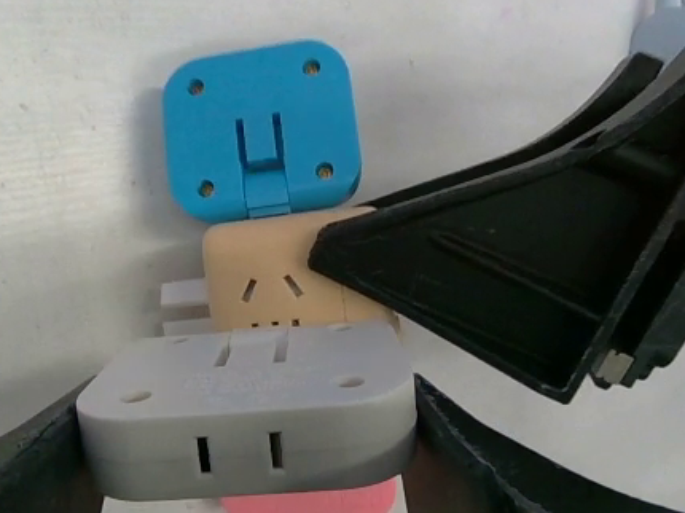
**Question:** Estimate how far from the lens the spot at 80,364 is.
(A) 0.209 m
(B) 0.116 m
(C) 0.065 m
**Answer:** (A)

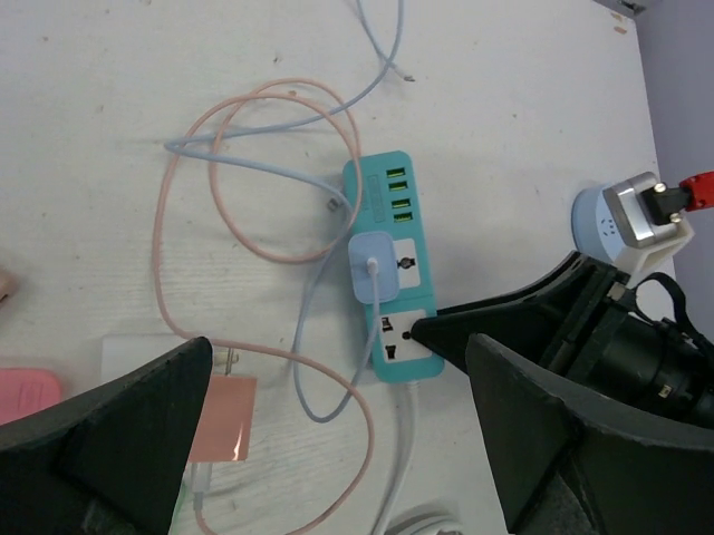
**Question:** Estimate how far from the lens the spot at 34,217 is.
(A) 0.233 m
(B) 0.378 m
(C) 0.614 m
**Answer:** (A)

